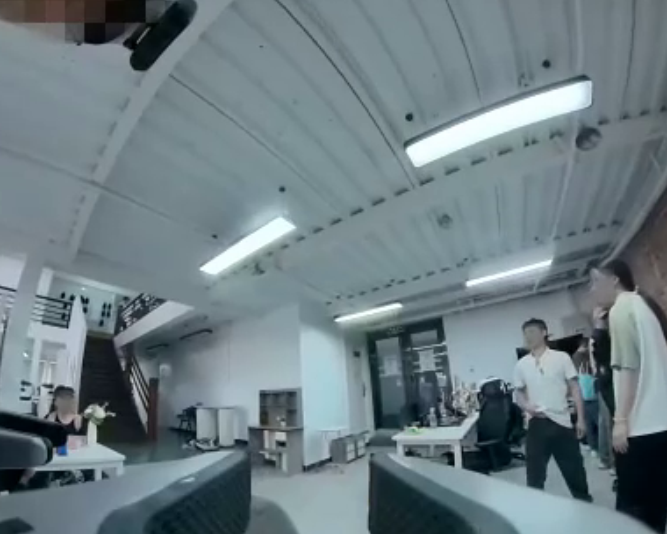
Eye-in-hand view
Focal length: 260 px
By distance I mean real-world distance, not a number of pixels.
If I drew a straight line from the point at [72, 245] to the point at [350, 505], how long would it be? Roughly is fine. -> 435 centimeters
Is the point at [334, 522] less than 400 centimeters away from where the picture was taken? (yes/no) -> Yes
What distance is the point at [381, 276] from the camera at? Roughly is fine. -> 437 centimeters
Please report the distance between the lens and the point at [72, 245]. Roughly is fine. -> 227 centimeters
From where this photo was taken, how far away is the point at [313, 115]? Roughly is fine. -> 183 centimeters
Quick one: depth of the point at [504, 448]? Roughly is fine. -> 185 centimeters
